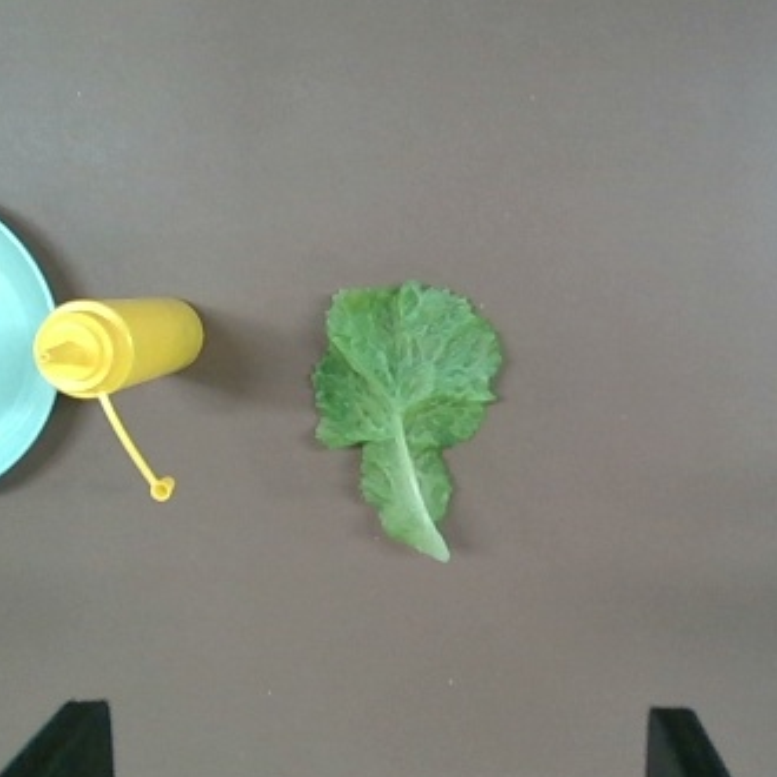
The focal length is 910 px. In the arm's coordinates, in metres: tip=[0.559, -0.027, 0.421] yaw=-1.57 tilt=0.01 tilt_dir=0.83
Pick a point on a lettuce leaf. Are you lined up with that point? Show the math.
Lettuce leaf: at (406, 394)
Going straight down, the gripper lands at: (429, 421)
Gap right in the image ~ -0.014 m
Gap up in the image ~ 0.017 m
Image right, in the arm's axes = (cos(yaw), sin(yaw)) = (cos(-1.57), sin(-1.57)) = (0.001, -1.000)
Image up, in the arm's axes = (-sin(yaw), cos(yaw)) = (1.000, 0.001)
Move = gap right * image right + gap up * image up = -0.014 * (0.001, -1.000) + 0.017 * (1.000, 0.001) = (0.017, 0.014) m
Goal = tip + move = (0.559, -0.027) + (0.017, 0.014) = (0.576, -0.013) m
Length of the move = sqrt(0.017**2 + 0.014**2) = 0.022 m
Lined up (within 0.02 m)? 0.022 >= 0.02, so no
